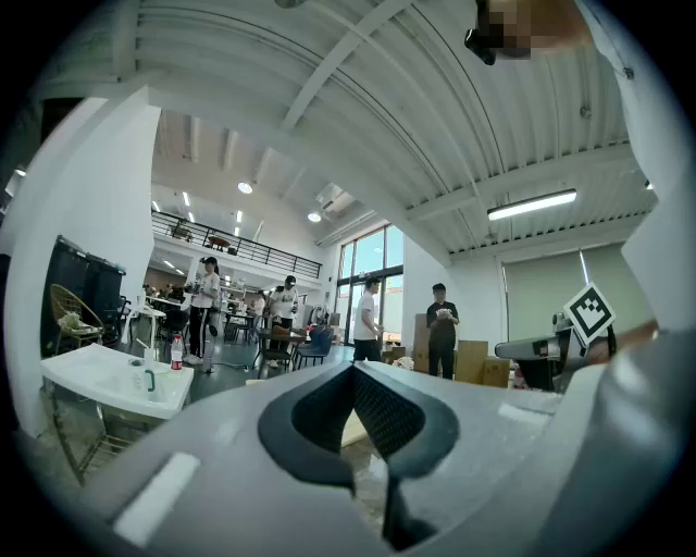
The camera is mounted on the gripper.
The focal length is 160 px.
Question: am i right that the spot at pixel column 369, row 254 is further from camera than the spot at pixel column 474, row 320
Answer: Yes

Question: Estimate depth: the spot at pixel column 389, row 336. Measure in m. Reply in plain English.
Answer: The camera is 4.49 meters from the spot at pixel column 389, row 336.

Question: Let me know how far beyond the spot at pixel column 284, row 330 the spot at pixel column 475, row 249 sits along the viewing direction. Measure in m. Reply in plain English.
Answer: By about 0.86 meters.

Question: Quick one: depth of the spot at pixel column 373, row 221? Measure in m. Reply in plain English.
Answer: It's 5.50 meters away.

